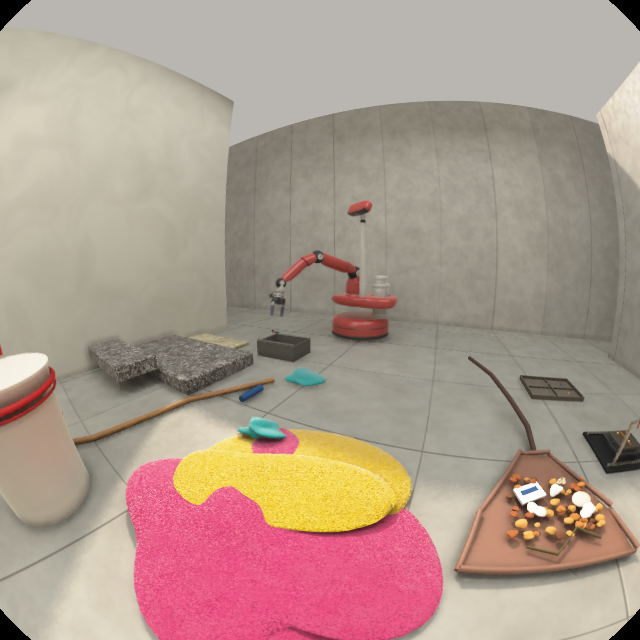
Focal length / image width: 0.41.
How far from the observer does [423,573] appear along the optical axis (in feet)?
1.00

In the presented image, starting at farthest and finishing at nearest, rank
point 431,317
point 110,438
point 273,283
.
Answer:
point 273,283, point 431,317, point 110,438

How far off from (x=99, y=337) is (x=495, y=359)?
2.65 metres

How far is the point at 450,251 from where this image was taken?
2357 millimetres

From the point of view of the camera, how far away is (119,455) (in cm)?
59.9

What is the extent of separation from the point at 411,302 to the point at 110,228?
2.77m

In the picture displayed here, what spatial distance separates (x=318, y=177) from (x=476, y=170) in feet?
5.99

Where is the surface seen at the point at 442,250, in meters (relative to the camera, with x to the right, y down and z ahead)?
(1.253, -0.711, 2.392)

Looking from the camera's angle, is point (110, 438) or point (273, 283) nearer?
point (110, 438)

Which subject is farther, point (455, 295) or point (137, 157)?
point (455, 295)

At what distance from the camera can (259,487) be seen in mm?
539

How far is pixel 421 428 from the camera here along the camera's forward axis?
849 mm

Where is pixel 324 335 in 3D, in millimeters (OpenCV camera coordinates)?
(38, 130, 2173)

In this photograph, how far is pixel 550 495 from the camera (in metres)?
0.37

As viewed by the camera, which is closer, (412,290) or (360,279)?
(360,279)

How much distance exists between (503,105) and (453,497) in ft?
11.52

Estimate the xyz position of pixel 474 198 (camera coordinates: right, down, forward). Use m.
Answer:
(1.575, -1.238, 2.124)

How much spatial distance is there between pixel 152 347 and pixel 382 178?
270.8 cm

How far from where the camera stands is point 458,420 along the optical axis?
2.850ft

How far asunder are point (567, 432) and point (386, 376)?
0.96 m

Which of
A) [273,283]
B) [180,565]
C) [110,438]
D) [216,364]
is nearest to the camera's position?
[180,565]

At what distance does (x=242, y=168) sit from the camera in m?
3.28

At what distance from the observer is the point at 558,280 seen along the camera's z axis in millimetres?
1854
